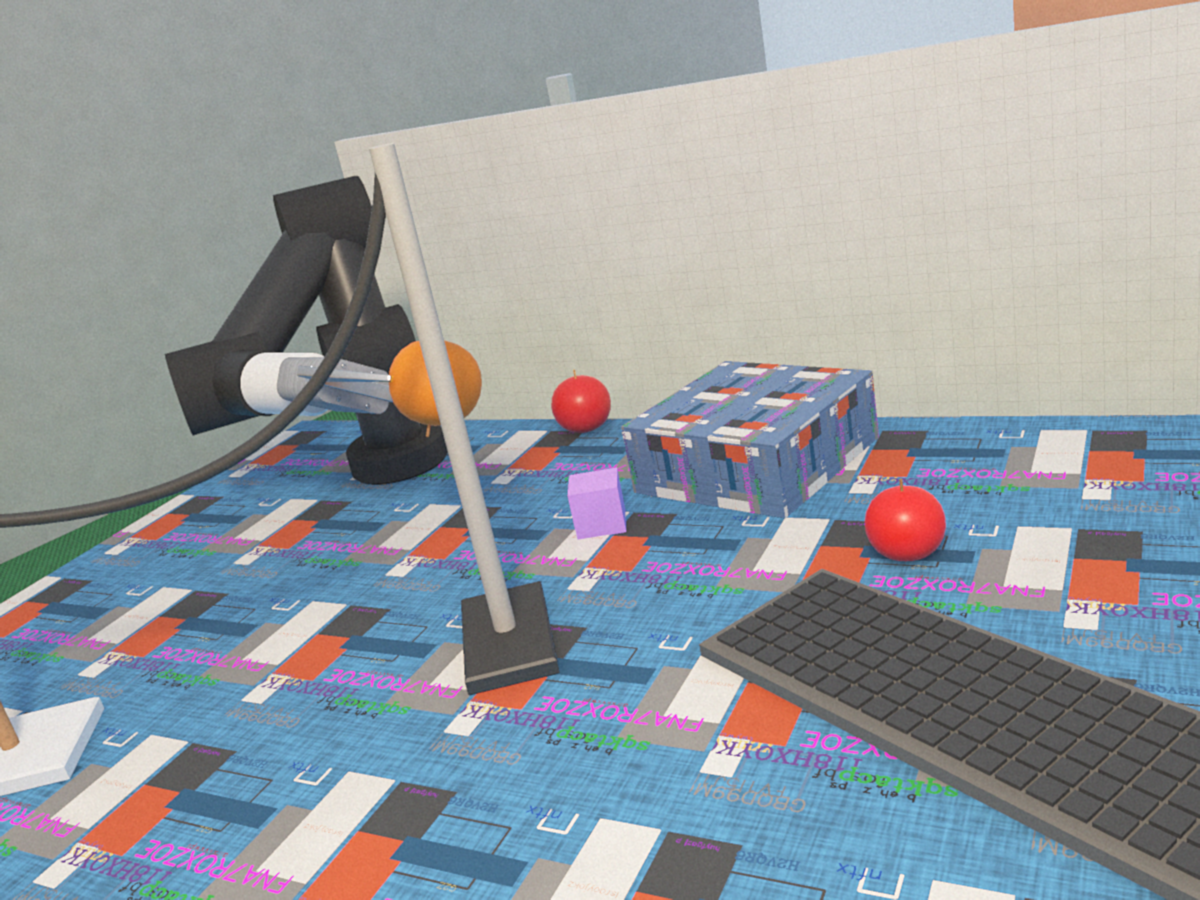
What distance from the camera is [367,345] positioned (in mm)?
1174

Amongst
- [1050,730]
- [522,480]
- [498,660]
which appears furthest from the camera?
[522,480]

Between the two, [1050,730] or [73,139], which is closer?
[1050,730]

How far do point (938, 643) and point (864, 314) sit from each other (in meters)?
0.70

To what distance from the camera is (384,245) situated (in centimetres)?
161.4

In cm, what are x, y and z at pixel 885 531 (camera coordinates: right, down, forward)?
(22.0, 6.3, 83.4)

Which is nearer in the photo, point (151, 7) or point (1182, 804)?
point (1182, 804)

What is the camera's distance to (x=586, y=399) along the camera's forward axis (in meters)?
1.22

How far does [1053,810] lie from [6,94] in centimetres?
338.2

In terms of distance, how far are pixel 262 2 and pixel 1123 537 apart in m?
3.54

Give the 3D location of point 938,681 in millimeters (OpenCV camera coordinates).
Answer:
(214, 146, 684)

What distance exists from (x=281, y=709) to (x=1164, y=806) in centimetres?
60.0

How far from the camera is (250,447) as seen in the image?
767 mm

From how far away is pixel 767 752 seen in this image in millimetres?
678

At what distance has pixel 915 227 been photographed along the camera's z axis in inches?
50.09

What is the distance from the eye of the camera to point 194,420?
1082mm

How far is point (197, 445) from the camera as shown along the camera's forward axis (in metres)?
3.63
